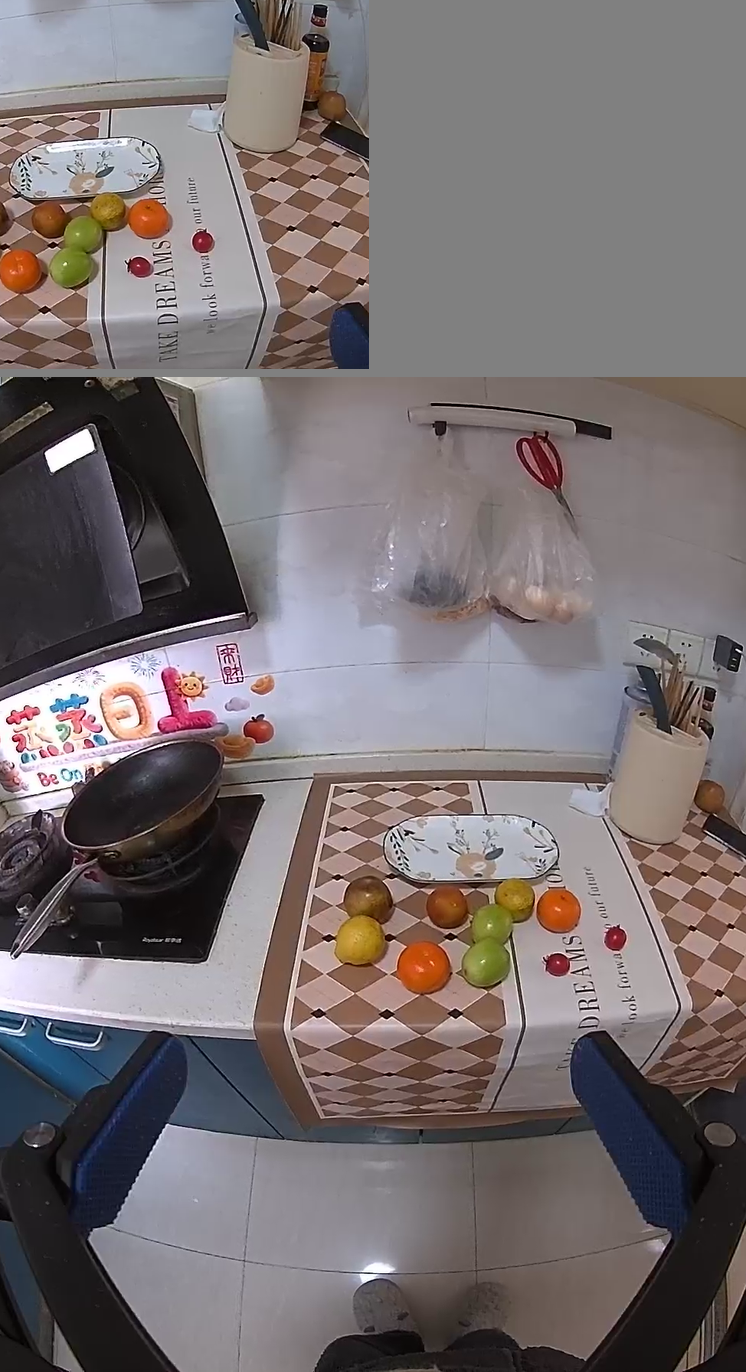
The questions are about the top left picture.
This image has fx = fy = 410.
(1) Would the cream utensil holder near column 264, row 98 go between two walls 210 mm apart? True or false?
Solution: True
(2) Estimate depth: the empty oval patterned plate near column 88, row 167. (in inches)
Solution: 29.7 in
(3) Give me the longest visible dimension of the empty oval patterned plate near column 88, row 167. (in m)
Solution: 0.279 m
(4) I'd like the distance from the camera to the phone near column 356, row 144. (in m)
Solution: 0.789 m
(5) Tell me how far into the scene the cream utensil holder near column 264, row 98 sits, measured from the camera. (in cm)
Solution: 70.9 cm
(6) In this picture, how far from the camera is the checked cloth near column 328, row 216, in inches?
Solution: 25.8 in
